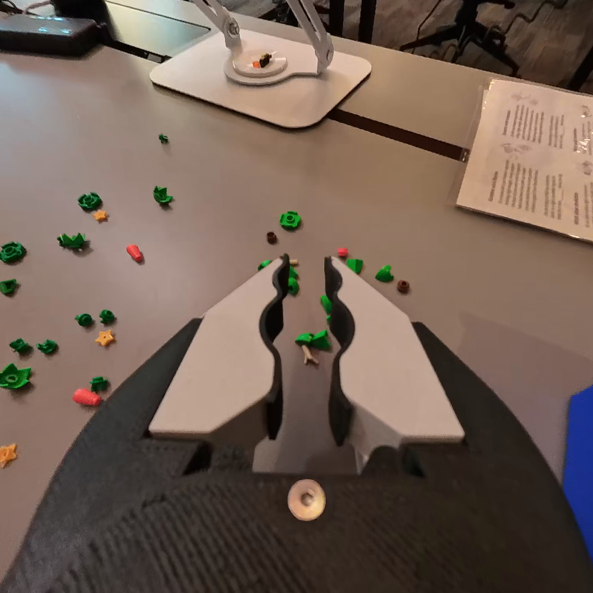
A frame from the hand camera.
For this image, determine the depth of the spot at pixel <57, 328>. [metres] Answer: around 0.197 m
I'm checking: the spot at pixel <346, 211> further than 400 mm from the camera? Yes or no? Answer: no
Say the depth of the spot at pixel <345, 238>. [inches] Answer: around 8.7 in
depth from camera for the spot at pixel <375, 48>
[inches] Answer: around 14.9 in
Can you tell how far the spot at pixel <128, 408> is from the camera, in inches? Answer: around 2.8 in
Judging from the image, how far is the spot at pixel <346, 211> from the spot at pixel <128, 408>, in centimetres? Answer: around 20.4 cm
